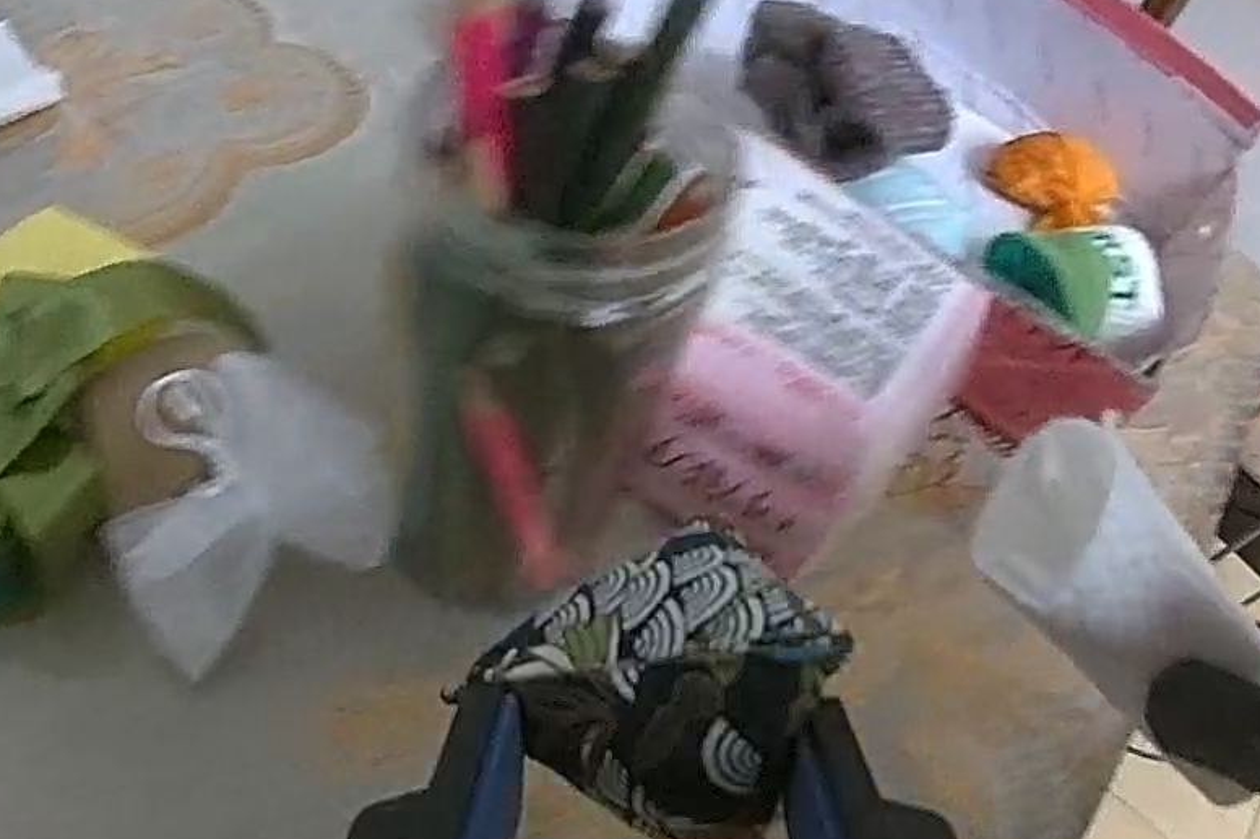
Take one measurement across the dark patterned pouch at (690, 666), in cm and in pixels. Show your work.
Real size ≈ 3.7 cm
Opposite edges: (592, 800), (765, 565)
Size in the image = √((765 - 592)² + (800 - 565)²) = 292 px
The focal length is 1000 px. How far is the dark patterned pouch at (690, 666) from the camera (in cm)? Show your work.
Depth = focal length · real size / size in the image = 1000 · 3.7 / 292 = 12.7 cm
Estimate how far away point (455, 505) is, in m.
0.215
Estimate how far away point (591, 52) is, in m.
0.160
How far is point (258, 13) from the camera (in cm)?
35.9
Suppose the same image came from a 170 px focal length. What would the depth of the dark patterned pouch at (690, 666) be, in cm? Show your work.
Depth = focal length · real size / size in the image = 170 · 3.7 / 292 = 2.2 cm
